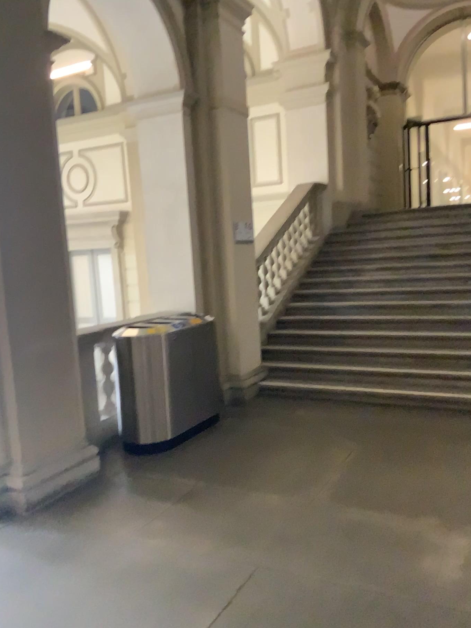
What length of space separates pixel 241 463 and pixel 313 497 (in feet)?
2.51

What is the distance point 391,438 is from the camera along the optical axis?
4448mm

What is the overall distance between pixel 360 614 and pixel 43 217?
307cm

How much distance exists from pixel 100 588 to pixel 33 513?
3.47 feet

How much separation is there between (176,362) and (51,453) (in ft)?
4.06

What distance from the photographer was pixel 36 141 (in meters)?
3.76

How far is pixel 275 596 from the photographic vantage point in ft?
8.23

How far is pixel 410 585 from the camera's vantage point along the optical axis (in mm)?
2531

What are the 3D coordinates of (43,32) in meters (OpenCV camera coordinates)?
(-1.34, -1.96, 3.87)

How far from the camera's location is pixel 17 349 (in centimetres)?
362

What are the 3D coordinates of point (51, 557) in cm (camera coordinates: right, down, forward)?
(-99, 131, 300)

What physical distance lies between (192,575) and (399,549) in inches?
42.0

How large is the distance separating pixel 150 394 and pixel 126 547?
4.97 feet

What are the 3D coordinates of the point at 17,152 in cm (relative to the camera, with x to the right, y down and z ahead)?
(-141, -105, 360)

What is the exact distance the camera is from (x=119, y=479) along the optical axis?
4.00m

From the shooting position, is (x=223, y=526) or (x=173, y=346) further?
(x=173, y=346)

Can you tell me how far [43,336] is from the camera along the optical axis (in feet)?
12.5

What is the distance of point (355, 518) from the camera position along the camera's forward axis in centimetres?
321

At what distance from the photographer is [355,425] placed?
15.7 ft
